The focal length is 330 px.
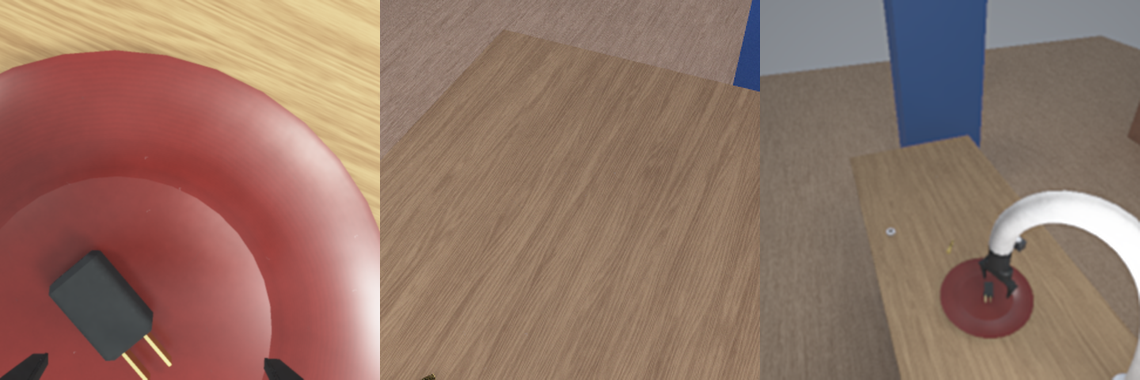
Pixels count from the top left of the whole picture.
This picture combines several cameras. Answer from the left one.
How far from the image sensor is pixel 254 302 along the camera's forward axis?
161 mm

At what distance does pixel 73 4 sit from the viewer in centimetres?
15.1

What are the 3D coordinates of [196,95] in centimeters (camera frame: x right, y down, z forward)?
(0.3, -4.1, 14.5)

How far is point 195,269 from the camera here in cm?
15.8

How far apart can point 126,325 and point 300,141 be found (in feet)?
0.357

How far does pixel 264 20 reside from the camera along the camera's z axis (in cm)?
15.8

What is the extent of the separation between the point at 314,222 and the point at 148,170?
7.8cm

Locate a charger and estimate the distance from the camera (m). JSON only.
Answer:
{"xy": [106, 310], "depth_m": 0.140}

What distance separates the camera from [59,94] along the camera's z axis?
14.1 cm

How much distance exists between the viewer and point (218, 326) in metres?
0.160

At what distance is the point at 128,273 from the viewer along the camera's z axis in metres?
0.156

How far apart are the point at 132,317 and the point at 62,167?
73 mm

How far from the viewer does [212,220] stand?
157 millimetres

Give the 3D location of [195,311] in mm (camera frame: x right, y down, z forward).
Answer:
(3, 58, 159)

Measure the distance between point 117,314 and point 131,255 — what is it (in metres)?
0.027

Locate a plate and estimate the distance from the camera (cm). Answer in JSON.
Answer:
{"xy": [161, 208], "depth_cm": 15.5}
